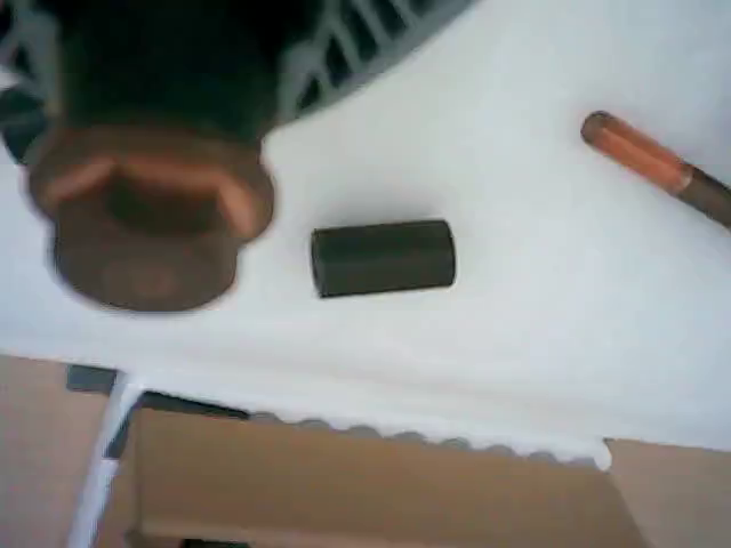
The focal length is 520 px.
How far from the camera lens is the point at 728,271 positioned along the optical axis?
0.267 metres

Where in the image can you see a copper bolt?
(150,218)
